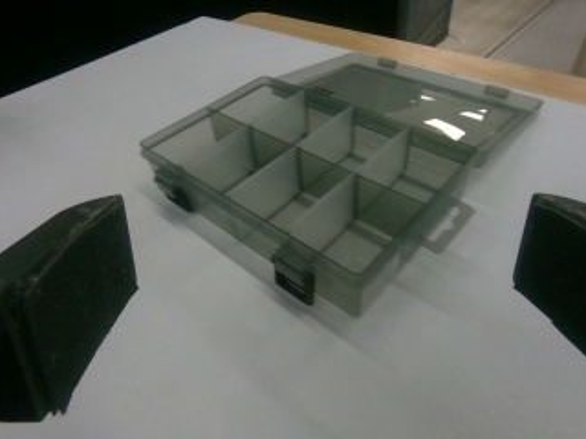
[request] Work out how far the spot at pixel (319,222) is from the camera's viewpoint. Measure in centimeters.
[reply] 23.5
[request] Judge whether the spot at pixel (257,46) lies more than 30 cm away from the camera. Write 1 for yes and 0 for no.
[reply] 1
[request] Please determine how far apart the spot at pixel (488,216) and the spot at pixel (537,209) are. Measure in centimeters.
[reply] 19.7
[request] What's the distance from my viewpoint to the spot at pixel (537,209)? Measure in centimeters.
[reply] 8.3
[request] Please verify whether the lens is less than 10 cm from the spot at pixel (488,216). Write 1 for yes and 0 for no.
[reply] 0
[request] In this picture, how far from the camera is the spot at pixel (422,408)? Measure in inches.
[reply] 7.2
